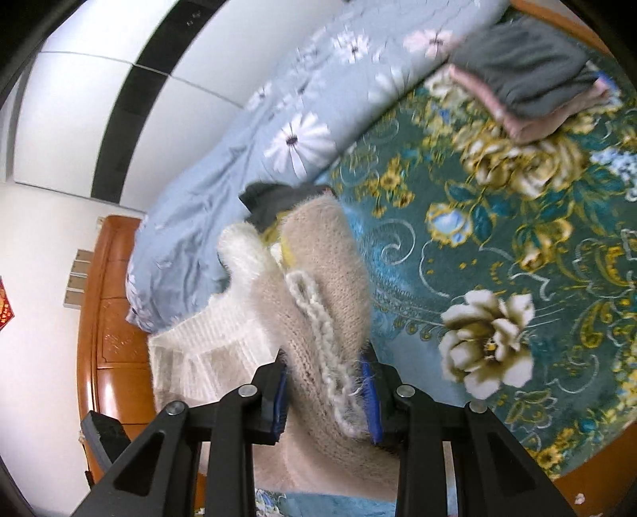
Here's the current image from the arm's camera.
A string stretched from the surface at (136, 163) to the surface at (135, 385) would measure 1.445 meters.
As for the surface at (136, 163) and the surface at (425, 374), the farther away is the surface at (136, 163).
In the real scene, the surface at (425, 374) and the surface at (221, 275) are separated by 0.684 meters, point to point.
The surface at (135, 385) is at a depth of 0.793 meters.
